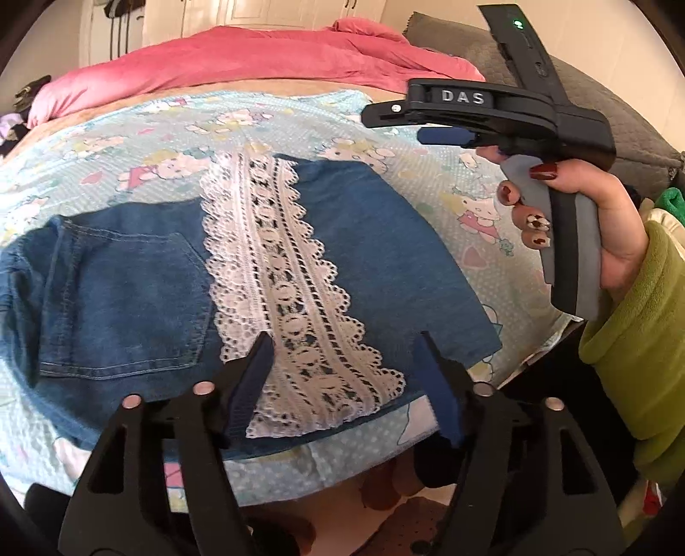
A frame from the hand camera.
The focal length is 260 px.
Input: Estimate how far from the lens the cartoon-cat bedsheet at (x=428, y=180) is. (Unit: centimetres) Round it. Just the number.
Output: 31
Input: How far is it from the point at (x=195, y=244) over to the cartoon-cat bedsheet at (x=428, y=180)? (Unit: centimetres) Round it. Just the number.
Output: 28
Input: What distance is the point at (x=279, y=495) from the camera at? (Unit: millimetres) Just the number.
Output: 107
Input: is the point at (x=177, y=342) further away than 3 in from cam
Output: Yes
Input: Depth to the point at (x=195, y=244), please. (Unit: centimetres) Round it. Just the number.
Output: 15
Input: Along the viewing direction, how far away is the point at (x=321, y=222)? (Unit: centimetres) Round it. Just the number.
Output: 19
